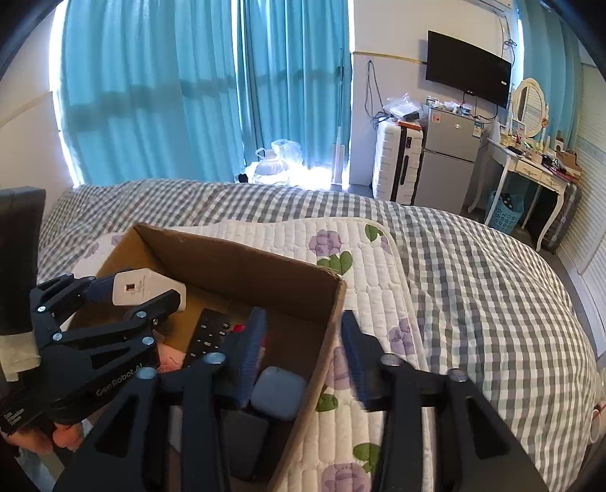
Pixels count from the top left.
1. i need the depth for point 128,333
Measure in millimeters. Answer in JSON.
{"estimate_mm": 102}
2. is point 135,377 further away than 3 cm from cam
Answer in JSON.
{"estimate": true}
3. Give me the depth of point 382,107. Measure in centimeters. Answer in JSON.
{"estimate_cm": 145.7}
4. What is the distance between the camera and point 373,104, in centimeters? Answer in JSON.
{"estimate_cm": 146.6}
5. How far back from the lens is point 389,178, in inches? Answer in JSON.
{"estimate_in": 56.7}
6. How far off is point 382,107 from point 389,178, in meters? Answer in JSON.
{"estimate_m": 0.609}
